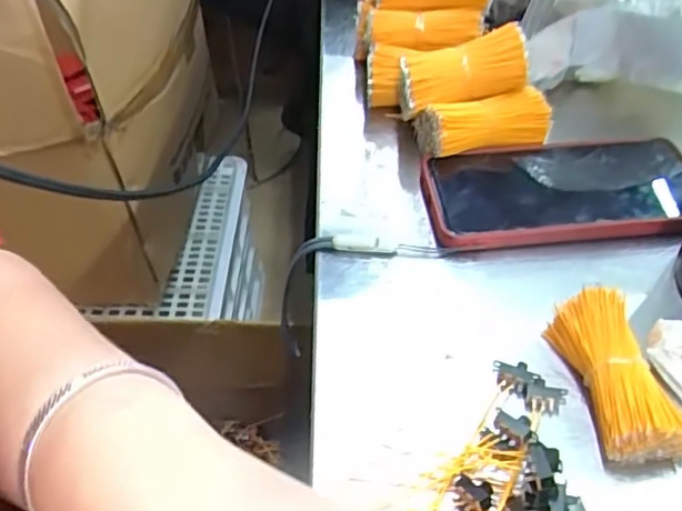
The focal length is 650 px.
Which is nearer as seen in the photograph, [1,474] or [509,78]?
[1,474]

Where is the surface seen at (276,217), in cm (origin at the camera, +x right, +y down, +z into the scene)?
(-15.3, -9.0, 154.1)

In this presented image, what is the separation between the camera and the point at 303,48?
1.04 metres

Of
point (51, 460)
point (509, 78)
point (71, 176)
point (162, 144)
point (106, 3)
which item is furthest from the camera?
point (162, 144)

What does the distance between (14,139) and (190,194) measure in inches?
15.78

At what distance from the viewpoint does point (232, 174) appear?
109.4 cm

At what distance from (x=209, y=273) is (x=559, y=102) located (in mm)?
619

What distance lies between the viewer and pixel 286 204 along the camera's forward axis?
1.54 meters

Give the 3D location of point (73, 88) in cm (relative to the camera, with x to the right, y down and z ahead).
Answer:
(-26.1, -16.3, 63.7)

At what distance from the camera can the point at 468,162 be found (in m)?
0.43

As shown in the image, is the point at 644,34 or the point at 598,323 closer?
the point at 598,323

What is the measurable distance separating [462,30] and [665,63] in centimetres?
15.0

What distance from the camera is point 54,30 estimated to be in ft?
1.95

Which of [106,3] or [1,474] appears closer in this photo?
[1,474]

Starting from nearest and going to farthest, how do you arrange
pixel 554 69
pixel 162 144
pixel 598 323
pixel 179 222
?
pixel 598 323
pixel 554 69
pixel 162 144
pixel 179 222

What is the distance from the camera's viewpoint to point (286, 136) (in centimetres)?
163.3

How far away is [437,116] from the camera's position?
0.41 metres

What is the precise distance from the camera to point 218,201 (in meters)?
1.06

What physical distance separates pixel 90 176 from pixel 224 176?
368 mm

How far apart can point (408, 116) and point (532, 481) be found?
0.26 meters

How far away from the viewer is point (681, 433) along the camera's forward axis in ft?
0.93

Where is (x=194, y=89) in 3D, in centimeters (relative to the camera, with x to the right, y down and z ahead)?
(-19.5, -22.1, 87.1)

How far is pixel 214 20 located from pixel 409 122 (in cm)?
94.0
